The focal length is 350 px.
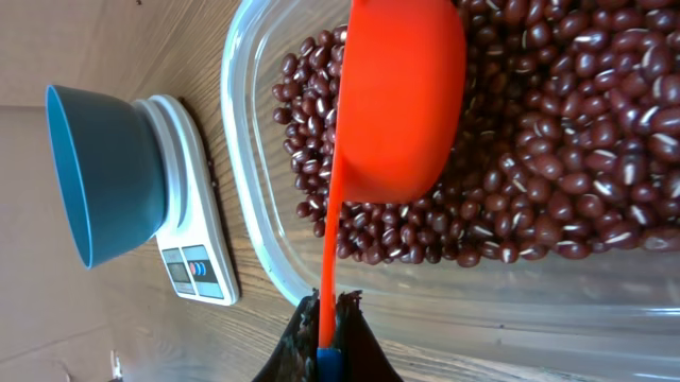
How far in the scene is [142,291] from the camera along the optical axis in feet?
1.991

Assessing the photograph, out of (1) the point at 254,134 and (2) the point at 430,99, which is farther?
(1) the point at 254,134

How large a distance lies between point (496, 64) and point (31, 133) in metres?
1.129

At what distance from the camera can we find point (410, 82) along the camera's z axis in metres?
0.085

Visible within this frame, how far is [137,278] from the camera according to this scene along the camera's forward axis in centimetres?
61.8

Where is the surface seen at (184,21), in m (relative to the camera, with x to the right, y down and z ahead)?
(-0.145, -0.160, 0.326)

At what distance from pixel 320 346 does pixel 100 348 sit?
1185mm

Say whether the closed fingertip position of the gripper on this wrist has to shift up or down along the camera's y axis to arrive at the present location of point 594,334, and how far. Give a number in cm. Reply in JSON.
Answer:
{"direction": "down", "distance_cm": 1.8}

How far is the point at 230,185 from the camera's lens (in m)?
0.307

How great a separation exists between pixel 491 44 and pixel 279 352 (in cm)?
10.7

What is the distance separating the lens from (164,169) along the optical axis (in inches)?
12.00

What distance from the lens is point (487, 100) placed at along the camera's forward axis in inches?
4.60

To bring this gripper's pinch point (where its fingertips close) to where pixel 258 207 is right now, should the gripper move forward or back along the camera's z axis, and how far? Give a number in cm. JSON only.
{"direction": "forward", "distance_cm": 4.3}

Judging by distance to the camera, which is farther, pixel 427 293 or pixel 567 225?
pixel 427 293

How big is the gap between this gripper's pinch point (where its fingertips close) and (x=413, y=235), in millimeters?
41

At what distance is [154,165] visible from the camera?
29.7 centimetres

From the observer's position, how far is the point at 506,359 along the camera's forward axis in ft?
0.487

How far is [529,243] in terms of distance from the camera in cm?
9.5

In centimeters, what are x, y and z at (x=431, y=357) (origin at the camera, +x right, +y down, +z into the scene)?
(4.9, 8.6, 17.7)

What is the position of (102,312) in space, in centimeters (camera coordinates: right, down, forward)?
(-66.3, 34.8, 96.4)

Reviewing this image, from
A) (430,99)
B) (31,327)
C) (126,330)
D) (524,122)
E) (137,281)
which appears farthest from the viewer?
(31,327)

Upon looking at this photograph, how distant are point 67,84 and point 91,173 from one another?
691mm

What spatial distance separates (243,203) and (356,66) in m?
0.078

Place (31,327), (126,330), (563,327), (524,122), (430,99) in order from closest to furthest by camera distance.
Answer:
(430,99), (524,122), (563,327), (126,330), (31,327)

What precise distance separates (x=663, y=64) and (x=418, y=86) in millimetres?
51

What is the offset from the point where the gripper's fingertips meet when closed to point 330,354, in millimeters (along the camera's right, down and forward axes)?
(-1, -3, -29)

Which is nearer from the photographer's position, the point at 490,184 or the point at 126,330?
the point at 490,184
